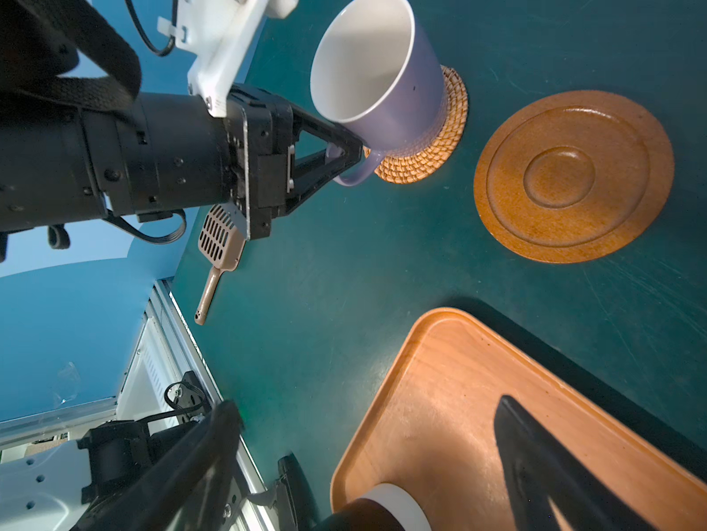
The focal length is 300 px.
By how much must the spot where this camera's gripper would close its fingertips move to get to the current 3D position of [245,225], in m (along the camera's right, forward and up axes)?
(-0.059, 0.064, 0.065)

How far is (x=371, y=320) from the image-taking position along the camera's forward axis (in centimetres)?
29.0

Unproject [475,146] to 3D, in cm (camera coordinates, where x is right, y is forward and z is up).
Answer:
(10.1, 23.9, 9.2)

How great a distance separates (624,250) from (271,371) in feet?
1.16

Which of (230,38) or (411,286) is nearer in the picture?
(230,38)

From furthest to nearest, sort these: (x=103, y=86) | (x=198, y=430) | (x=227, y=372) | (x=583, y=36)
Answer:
1. (x=227, y=372)
2. (x=583, y=36)
3. (x=103, y=86)
4. (x=198, y=430)

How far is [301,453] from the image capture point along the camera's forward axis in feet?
1.10

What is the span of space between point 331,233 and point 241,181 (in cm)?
18.6

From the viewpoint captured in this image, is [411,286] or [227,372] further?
[227,372]

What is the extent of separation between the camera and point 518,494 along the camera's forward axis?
8.4 cm

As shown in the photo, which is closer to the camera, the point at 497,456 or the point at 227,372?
the point at 497,456

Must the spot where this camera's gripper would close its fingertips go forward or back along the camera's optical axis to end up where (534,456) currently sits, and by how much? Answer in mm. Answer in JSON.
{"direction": "back", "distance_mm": 22}

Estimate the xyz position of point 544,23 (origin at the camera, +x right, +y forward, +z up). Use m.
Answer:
(0.145, 0.211, 0.171)

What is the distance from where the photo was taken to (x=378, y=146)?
223mm

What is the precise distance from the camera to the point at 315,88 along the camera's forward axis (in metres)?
0.20

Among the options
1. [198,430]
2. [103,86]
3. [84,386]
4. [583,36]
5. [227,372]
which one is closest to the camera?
[198,430]

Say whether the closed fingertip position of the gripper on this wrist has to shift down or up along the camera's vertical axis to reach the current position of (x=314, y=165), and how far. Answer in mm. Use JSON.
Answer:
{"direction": "up", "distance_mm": 103}

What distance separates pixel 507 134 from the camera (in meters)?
0.21

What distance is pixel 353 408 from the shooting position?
0.30 metres

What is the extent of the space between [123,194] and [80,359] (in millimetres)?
663

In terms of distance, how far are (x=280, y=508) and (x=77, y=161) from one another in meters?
0.34

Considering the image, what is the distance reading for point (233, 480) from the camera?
15.13 inches

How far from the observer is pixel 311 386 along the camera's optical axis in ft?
1.09

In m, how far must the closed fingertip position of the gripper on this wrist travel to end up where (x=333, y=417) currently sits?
0.23

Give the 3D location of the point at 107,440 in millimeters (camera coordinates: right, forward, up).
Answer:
(-274, 352, -182)

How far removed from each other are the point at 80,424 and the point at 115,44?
79.2 centimetres

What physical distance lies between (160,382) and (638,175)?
26.84 inches
